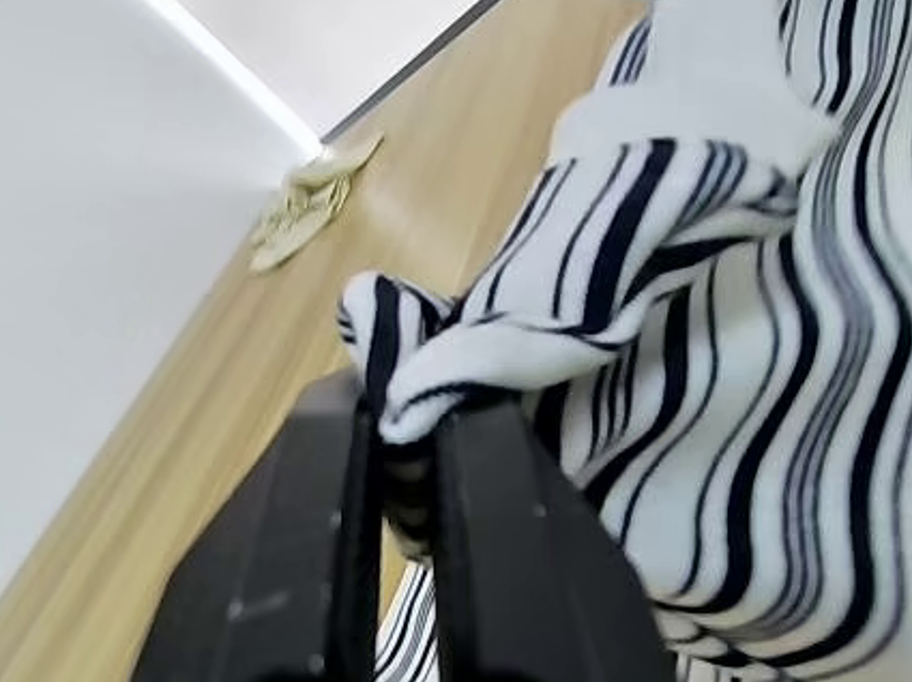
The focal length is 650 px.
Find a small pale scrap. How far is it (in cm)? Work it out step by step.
Position in the image: (310, 200)
Edges: (252, 256), (370, 137)
Size in the image = √((370 - 252)² + (256 - 137)²) = 168 px
Physical size ≈ 22.6 cm
Distance from the camera = focal length × physical size / size in the image = 650 × 22.6 / 168 = 87.4 cm
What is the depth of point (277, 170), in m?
1.042
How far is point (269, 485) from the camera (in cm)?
6.9
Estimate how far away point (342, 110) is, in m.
1.028
